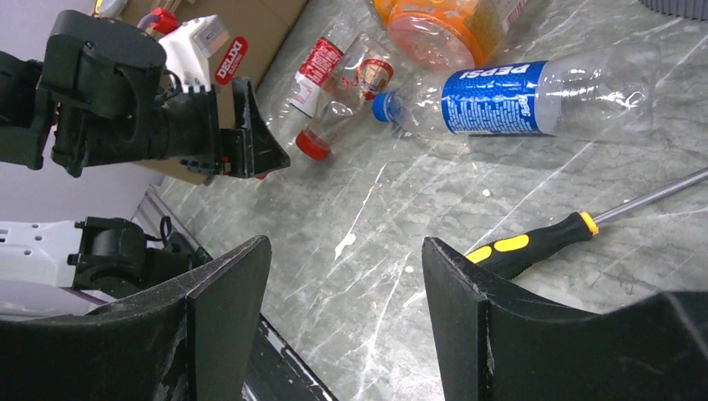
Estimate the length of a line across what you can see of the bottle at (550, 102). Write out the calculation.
Real size ~ 20.0 cm
Edge pixels: (400, 125), (654, 87)
Size in the image = sqrt((654 - 400)**2 + (125 - 87)**2) = 257 px
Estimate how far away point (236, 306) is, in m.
0.111
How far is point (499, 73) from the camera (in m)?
0.273
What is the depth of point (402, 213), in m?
0.351
